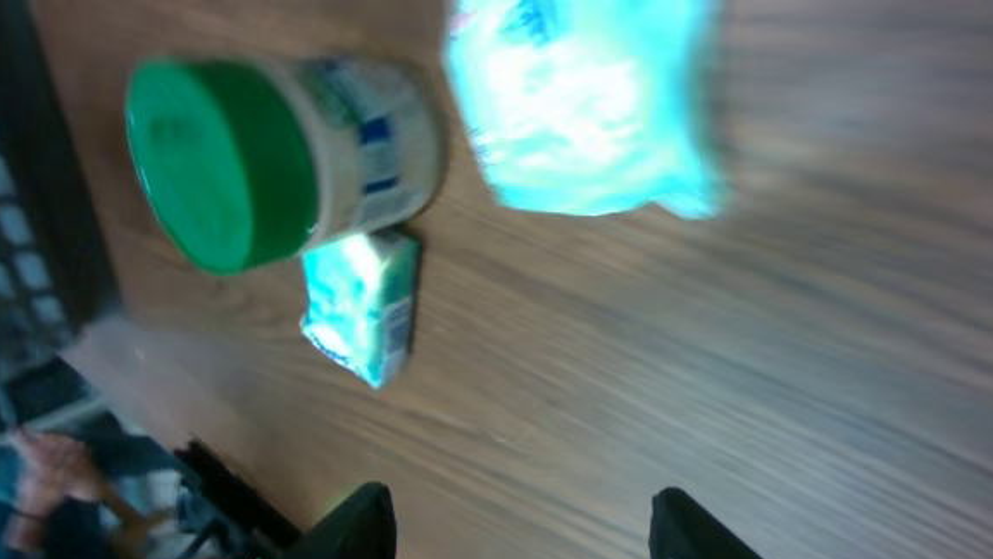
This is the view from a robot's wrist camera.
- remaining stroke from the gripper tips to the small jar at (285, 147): 0.096 meters.
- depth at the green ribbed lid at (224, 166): 0.159 meters.
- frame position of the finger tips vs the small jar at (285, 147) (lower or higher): Lower.
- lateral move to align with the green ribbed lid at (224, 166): 0.087 meters left.
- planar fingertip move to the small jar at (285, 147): 0.072 meters left, 0.046 meters up.
